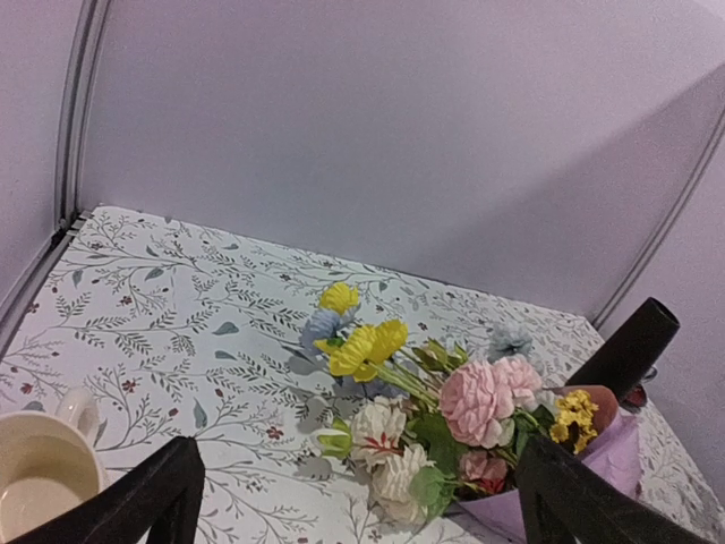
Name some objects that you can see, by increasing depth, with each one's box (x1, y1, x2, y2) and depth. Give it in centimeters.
1. flower bouquet: [301, 283, 641, 542]; 29.8 cm
2. black cylinder: [566, 298, 680, 401]; 47.2 cm

